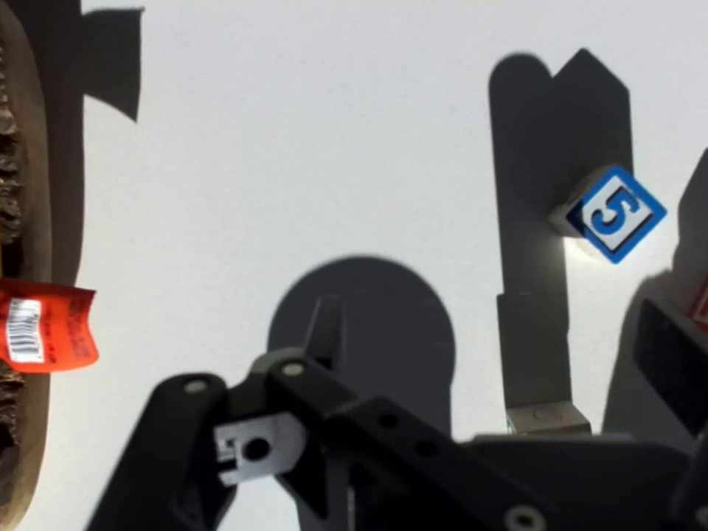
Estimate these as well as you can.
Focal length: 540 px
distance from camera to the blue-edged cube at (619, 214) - 0.21 metres.
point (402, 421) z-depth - 0.09 metres.
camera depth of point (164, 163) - 0.25 metres.
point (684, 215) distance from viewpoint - 0.24 metres.
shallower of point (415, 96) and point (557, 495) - Point (557, 495).
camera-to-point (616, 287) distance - 0.24 metres.
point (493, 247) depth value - 0.24 metres.
